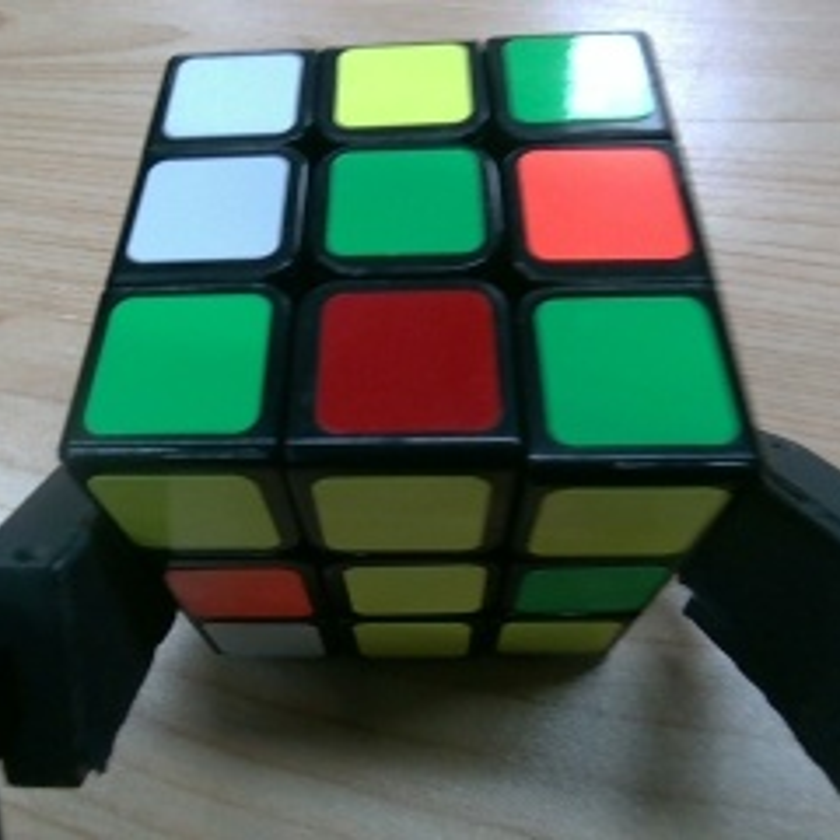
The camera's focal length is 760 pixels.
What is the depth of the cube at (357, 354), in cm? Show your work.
True size ≈ 4.9 cm
Edge pixels: (85, 366), (725, 338)
Apparent size = sqrt((725 - 85)^2 + (366 - 338)^2) = 641 px
Depth = focal length * true size / apparent size = 760 * 4.9 / 641 = 5.8 cm
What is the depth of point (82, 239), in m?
0.155
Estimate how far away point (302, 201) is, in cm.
6.7
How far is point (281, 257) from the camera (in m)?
0.063
